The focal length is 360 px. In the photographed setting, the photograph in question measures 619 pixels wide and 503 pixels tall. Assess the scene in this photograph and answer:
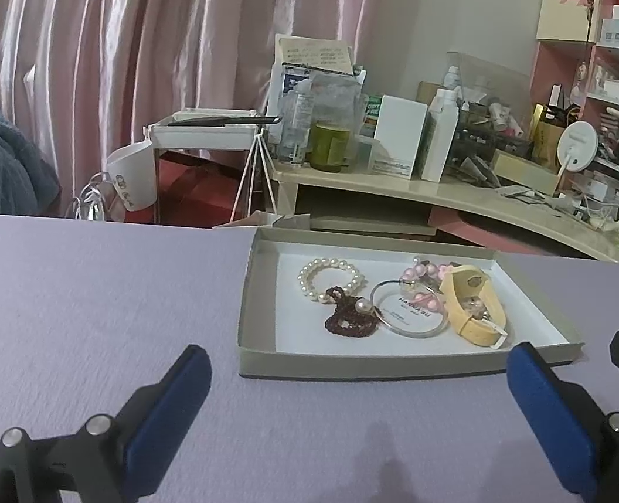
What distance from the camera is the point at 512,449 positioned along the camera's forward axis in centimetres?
18.4

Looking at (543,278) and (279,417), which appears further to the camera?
(543,278)

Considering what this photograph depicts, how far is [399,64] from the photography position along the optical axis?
3.301 feet

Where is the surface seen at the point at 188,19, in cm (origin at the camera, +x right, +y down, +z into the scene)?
(-36.9, -65.1, 83.1)

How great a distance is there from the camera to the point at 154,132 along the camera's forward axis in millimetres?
599

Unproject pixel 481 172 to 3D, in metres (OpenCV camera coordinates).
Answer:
(0.482, -0.226, 0.921)

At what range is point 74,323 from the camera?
24.7 cm

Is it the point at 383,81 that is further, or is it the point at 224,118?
the point at 383,81

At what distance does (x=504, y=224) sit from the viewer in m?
0.783

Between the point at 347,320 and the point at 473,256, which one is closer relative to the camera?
the point at 347,320

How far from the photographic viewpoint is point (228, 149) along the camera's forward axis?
637 mm

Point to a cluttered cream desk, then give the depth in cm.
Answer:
(421, 192), 75.4 cm

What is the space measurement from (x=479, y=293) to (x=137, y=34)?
101.9 centimetres

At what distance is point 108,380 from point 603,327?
0.498 m

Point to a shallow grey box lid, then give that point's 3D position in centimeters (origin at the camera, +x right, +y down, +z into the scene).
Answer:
(362,365), at (3.4, 7.6, 23.0)

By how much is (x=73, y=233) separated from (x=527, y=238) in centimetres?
88.7

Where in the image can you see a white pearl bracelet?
[330, 277]

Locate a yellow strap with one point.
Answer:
(473, 306)

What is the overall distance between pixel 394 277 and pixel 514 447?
22.0cm

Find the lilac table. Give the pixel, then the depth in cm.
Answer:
[69, 336], 23.3 cm

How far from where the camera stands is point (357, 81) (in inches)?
29.81

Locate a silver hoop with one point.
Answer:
(409,315)

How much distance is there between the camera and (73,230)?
0.381 m
